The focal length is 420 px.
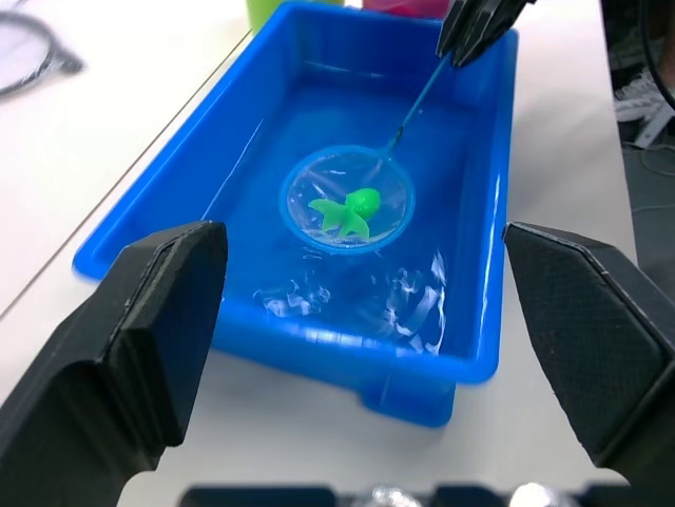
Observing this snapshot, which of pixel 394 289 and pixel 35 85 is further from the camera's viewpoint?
pixel 35 85

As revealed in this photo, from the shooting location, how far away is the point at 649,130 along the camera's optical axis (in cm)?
120.8

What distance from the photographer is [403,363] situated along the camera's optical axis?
172 mm

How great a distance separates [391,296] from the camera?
0.810 feet

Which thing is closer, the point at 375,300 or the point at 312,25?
the point at 375,300

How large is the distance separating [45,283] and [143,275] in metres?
0.25

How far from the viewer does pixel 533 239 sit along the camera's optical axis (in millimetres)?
86

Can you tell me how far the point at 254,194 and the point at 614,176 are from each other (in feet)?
0.92

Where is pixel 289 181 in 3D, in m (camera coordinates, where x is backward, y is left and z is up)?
(-0.283, 0.030, 0.048)

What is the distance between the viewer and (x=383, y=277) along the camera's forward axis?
253mm

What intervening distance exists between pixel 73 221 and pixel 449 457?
0.29m

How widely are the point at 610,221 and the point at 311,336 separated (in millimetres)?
245

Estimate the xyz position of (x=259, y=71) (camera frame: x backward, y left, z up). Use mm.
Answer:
(-296, 53, 130)

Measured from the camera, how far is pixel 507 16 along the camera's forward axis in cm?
22.9

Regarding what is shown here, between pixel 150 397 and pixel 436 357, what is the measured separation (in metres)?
0.13

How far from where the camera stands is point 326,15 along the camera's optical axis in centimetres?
32.7

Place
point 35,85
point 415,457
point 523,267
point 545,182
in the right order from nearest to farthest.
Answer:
point 523,267 < point 415,457 < point 545,182 < point 35,85

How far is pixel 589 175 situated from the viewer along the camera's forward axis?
320mm

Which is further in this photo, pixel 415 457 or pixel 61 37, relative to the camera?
pixel 61 37

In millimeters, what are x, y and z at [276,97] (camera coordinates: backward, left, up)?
(-334, 46, 125)

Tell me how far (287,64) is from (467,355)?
0.27 metres

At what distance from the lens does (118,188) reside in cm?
30.8

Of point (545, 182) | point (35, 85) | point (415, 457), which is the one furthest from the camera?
point (35, 85)
